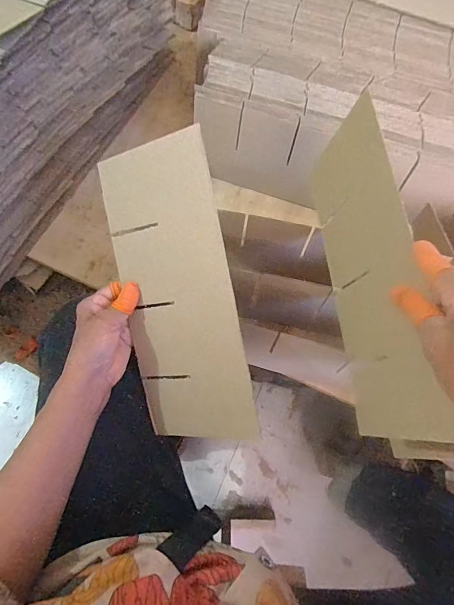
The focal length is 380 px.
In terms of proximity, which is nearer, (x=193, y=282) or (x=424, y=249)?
(x=424, y=249)

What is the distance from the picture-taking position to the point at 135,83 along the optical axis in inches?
25.89

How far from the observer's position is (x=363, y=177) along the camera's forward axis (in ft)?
1.249

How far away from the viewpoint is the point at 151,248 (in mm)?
399

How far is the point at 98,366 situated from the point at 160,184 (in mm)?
196

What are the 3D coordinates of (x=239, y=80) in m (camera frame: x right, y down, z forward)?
(0.017, -0.330, 0.558)

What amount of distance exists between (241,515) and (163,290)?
567 mm

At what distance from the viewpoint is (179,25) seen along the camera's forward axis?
75.3cm

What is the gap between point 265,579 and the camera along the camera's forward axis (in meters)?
0.319

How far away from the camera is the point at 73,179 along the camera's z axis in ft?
2.009

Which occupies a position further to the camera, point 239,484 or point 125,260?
point 239,484

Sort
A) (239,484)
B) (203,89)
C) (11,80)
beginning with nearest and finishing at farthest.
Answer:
(11,80), (203,89), (239,484)

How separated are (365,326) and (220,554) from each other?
0.842 feet

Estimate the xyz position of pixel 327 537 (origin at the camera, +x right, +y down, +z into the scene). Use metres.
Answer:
(0.198, 0.468, 0.760)

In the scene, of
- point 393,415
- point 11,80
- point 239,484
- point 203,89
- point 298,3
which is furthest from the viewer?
point 239,484

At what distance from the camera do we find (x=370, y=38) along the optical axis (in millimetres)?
601

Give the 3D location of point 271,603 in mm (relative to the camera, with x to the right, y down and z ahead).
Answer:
(35, 243, 306)

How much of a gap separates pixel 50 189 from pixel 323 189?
411 millimetres

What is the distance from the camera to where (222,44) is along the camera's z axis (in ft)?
1.940

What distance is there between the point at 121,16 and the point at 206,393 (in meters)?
0.558

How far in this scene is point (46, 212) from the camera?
1.912 feet

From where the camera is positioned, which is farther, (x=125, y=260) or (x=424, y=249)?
(x=125, y=260)

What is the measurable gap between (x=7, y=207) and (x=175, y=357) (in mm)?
337
